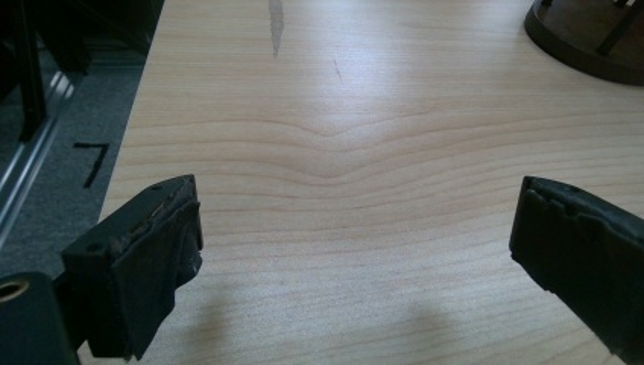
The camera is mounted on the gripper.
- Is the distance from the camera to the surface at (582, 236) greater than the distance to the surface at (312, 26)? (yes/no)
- no
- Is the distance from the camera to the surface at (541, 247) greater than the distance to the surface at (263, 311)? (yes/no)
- no
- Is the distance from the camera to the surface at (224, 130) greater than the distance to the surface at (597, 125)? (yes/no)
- no
